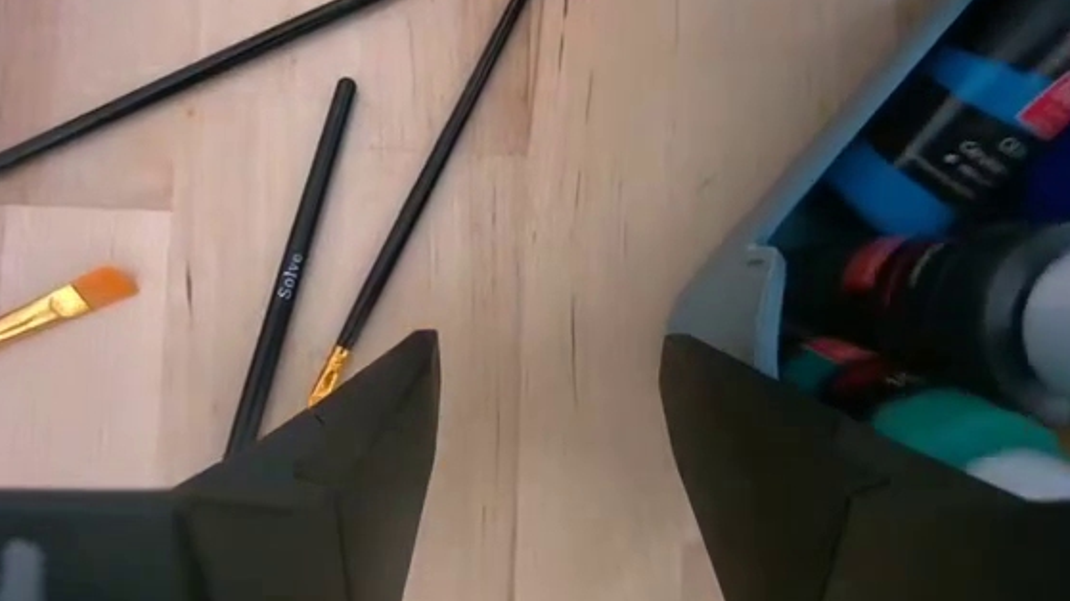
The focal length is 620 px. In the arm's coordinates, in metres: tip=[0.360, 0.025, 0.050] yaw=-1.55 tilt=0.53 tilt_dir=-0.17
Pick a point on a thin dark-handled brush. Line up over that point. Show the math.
Thin dark-handled brush: pixel (433, 169)
Where the gripper would land: (518, 388)
Error right in the picture ~ -0.024 m
Error up in the picture ~ 0.059 m
Picture right, in the arm's axes = (cos(yaw), sin(yaw)) = (cos(-1.55), sin(-1.55)) = (0.021, -1.000)
Picture up, in the arm's axes = (-sin(yaw), cos(yaw)) = (1.000, 0.021)
Move = error right * picture right + error up * picture up = -0.024 * (0.021, -1.000) + 0.059 * (1.000, 0.021) = (0.058, 0.025) m
New position = tip + move = (0.360, 0.025) + (0.058, 0.025) = (0.418, 0.050) m
Distance to move = sqrt(0.058**2 + 0.025**2) = 0.063 m
Lined up before moving (within 0.02 m)? 0.063 >= 0.02, so no
